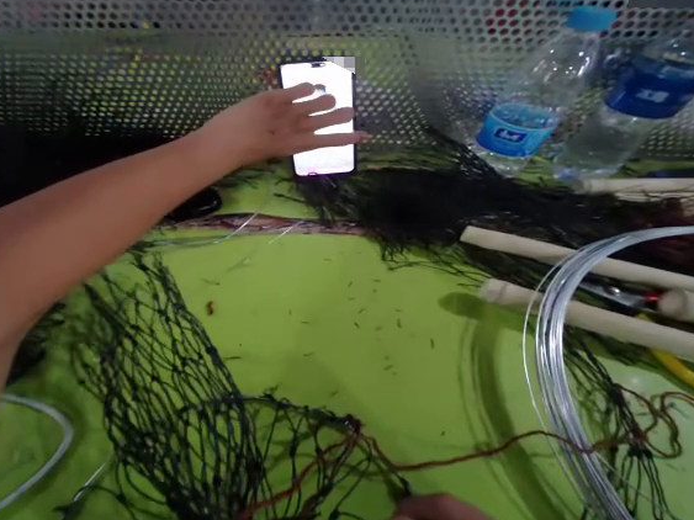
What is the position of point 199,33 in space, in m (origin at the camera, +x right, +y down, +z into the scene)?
(-0.455, -0.935, 1.096)

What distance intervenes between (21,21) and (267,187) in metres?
1.34

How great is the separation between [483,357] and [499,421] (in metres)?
0.06

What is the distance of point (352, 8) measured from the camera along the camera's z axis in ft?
3.43

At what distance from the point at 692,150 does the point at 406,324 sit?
0.53 meters

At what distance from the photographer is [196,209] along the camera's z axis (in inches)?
16.44

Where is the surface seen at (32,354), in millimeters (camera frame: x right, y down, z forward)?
(-239, 95, 284)

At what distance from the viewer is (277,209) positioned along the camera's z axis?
1.374 feet

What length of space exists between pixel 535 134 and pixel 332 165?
0.21 m

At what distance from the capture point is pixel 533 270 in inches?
15.05

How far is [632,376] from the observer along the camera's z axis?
324mm

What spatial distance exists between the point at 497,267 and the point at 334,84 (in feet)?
0.93

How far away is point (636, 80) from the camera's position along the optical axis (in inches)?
14.63

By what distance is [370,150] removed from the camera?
0.51 meters

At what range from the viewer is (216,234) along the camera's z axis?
40.0 centimetres

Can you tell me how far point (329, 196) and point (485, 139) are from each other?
0.18 m

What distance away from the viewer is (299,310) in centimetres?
33.5

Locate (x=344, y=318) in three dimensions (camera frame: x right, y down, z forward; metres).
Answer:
(-0.004, 0.063, 0.333)
